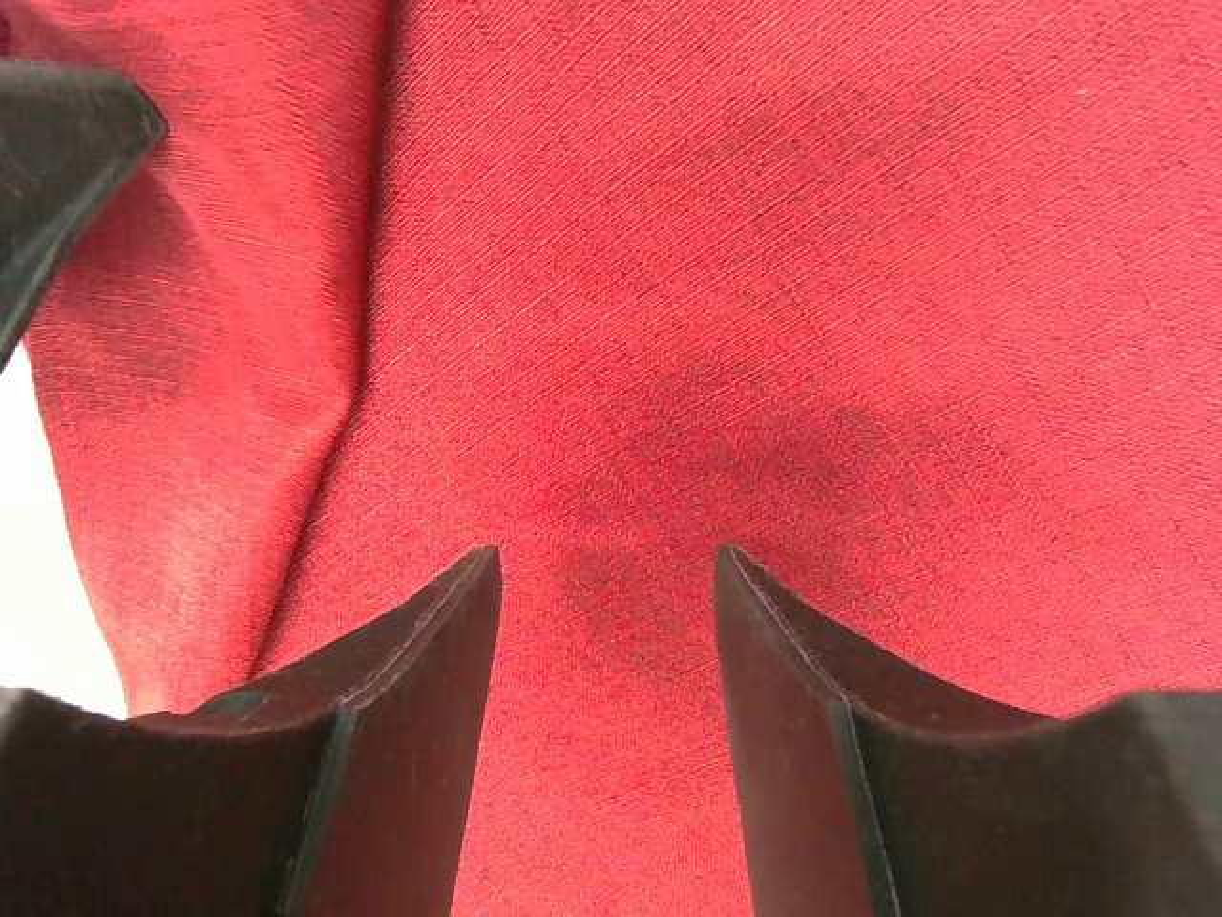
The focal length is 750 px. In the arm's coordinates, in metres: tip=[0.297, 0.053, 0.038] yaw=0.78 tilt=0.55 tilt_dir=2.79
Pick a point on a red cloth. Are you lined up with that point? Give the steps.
Red cloth: at (837, 285)
Spot straight below the gripper: (637, 504)
Gap right in the picture ≈ 0.039 m
Gap up in the picture ≈ 0.051 m
Picture right, in the arm's axes = (cos(yaw), sin(yaw)) = (cos(0.78), sin(0.78)) = (0.711, 0.703)
Picture up, in the arm's axes = (-sin(yaw), cos(yaw)) = (-0.703, 0.711)
Move = gap right * picture right + gap up * picture up = 0.039 * (0.711, 0.703) + 0.051 * (-0.703, 0.711) = (-0.008, 0.064) m
Target = tip + move = (0.297, 0.053) + (-0.008, 0.064) = (0.289, 0.117) m
Length of the move = sqrt((-0.008)^2 + 0.064^2) = 0.064 m
Lined up (within 0.02 m)? 0.064 >= 0.02, so no
